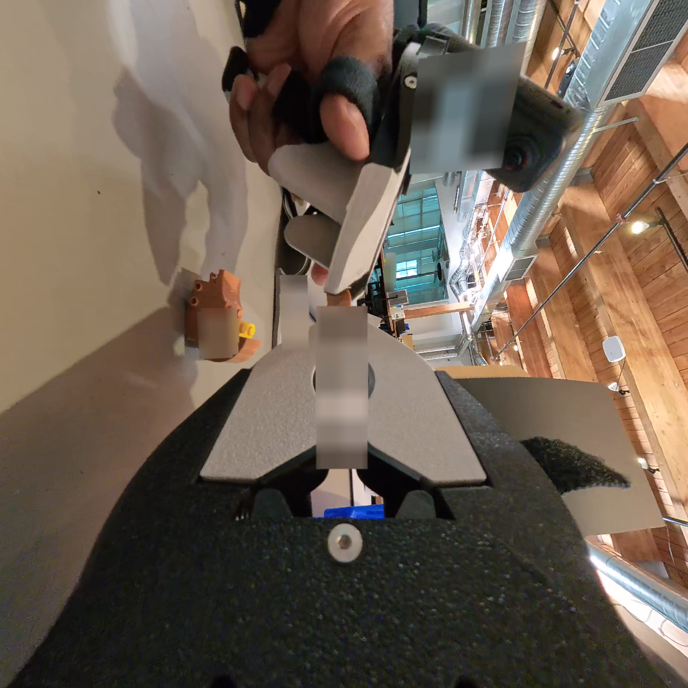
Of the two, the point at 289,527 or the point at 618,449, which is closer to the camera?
the point at 289,527

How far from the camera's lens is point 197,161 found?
18.1 cm

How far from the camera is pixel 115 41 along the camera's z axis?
13.4 centimetres

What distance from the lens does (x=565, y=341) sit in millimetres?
4229

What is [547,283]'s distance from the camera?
4.449 metres

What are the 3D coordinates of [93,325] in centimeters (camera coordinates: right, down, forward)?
(-9.3, -0.7, 10.7)

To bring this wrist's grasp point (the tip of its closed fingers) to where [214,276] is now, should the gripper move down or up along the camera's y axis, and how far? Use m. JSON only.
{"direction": "up", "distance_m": 0.029}

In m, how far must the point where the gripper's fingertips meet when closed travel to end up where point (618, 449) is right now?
0.768

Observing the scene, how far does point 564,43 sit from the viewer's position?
134.54 inches

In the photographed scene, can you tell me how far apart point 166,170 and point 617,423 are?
882 mm

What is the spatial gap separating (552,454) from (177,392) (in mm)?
162

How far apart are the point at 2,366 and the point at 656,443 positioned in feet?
13.549

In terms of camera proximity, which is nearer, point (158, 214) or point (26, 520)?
point (26, 520)

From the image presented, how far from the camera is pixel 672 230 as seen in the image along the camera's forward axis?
266.0 cm

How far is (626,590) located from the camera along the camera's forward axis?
2707 millimetres

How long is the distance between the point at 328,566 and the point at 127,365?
11.5 centimetres

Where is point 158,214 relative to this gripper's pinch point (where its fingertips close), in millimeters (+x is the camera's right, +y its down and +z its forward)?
(-93, -55, 1)

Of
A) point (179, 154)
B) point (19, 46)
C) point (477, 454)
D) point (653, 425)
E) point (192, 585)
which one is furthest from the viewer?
point (653, 425)

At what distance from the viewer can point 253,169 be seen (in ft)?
0.850

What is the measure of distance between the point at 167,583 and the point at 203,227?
18.3 centimetres

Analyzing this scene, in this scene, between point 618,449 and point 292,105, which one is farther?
point 618,449

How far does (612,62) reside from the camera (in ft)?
6.527

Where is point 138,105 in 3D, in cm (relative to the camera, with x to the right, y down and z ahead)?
(-10.1, -11.7, 14.1)

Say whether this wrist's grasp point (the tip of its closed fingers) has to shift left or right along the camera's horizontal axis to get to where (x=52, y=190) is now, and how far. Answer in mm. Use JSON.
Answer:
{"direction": "left", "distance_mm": 101}

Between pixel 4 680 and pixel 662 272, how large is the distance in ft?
14.033

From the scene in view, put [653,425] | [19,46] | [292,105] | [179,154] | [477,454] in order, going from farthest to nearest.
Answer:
[653,425] → [179,154] → [292,105] → [19,46] → [477,454]

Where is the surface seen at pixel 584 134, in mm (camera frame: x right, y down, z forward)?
(2112, -1841, 2533)
